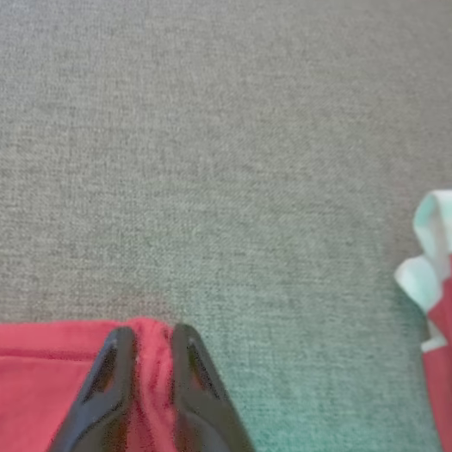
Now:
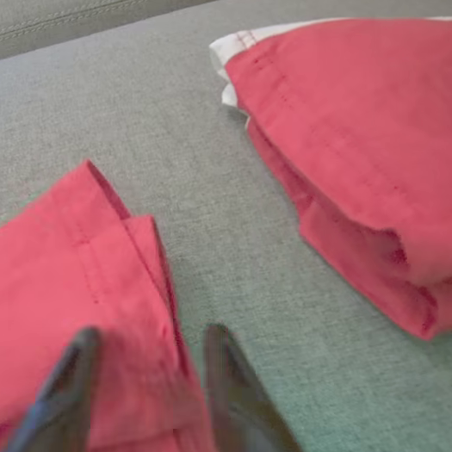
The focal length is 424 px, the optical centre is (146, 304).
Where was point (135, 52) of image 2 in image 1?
[250, 62]
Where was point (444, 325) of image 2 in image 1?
out of view
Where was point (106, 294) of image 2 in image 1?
out of view
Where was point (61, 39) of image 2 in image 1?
out of view
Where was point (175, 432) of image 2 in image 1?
out of view
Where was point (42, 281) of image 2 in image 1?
out of view
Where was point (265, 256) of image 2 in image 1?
out of view
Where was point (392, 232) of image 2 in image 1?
out of view
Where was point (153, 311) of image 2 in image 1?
out of view
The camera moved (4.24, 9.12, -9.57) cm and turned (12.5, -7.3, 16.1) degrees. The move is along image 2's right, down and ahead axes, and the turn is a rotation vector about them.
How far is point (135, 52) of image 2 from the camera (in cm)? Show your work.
Match in image 1: (250, 62)
Lens distortion: small
Corrected for the turn = (250, 62) rotated by (-12.5, 7.3, -16.1) degrees = (240, 142)
Parallax in x = 240 - 135 = 105 px
Pixels from centre = 240 - 146 = 94 px
Depth = (focal length · move right - pixels from centre · move ahead) / parallax = (424 · 4.24 - 94 · (-9.57)) / 105 = (1797.76 - (-899.58)) / 105 = 2697.34 / 105 = 25.7 cm
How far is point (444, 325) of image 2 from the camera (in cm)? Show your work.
Match in image 1: out of view, so can't triangulate
Estimated depth ≈ 11.7 cm
